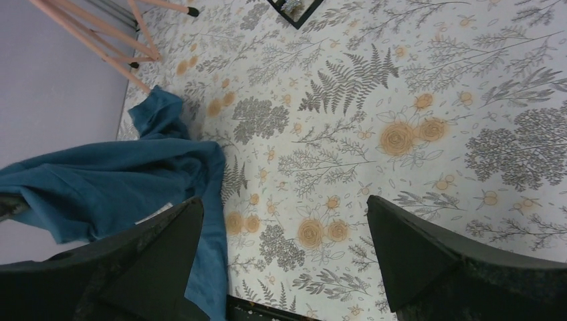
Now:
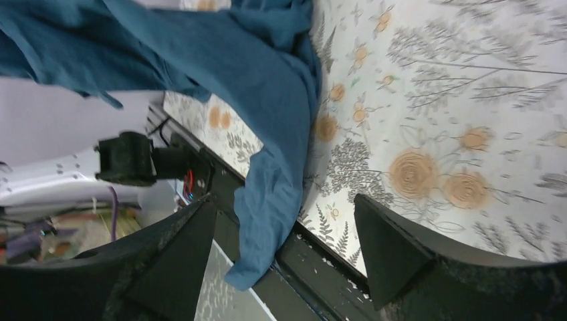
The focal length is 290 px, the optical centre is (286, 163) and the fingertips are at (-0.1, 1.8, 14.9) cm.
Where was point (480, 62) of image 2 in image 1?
[322, 165]
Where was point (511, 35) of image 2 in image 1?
[330, 152]
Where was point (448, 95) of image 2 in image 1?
[314, 184]
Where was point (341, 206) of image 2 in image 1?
[275, 272]
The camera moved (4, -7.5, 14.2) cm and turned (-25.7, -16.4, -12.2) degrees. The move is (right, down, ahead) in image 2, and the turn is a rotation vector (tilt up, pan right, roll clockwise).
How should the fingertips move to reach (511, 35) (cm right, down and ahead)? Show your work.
Same point in image 1: (330, 152)
Lens distortion: too large to triangulate
Depth ≈ 19.3 cm
Right of the camera ≈ 15.2 cm
Down from the camera ≈ -8.7 cm
From the fingertips = (right, down, depth) - fingertips = (15.2, -8.7, 19.3) - (-0.1, 1.8, 14.9) = (15.3, -10.5, 4.4) cm
Would closing now pinch that exact spot? no
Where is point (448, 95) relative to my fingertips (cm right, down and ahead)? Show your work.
Same point in image 1: (314, 184)
Lens distortion: small
Corrected for the turn = (314, 184) rotated by (25.7, 16.4, 12.2) degrees = (418, 62)
Parallax in y = 62 - 95 = -33 px
Pixels from centre = 62 - 163 = -101 px
Depth = (focal length * move down - pixels from centre * move ahead) / parallax = (290 * (-7.5) - (-101) * 14.2) / (-33) = (-2175 - (-1434.2)) / (-33) = -740.8 / (-33) = 22.4 cm
Right of the camera ≈ 12.7 cm
Down from the camera ≈ -5.3 cm
From the fingertips = (right, down, depth) - fingertips = (12.7, -5.3, 22.4) - (-0.1, 1.8, 14.9) = (12.8, -7.1, 7.5) cm
Would closing now pinch that exact spot? no
